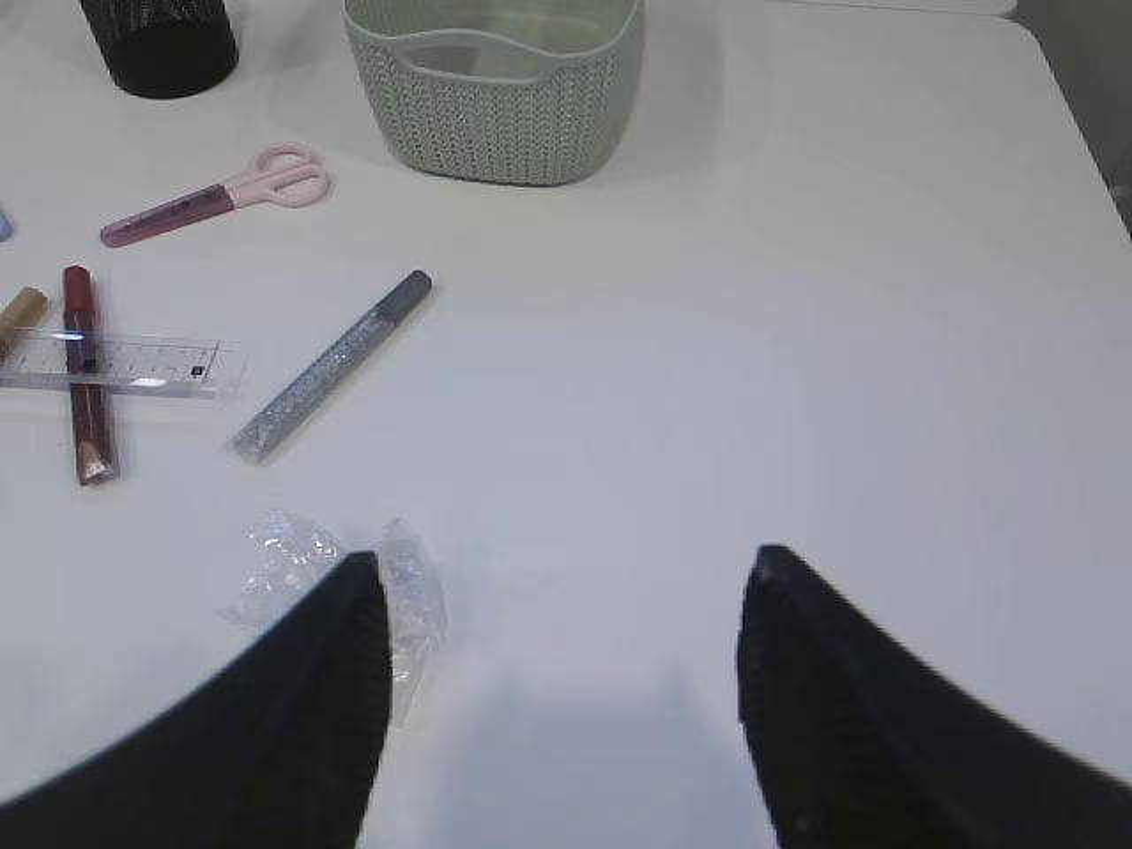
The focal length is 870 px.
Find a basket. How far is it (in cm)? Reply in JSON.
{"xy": [492, 78], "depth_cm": 43.4}
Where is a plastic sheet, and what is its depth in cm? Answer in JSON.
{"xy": [416, 602], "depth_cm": 34.6}
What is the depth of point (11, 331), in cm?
41.5
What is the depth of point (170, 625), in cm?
33.8
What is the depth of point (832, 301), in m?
0.452
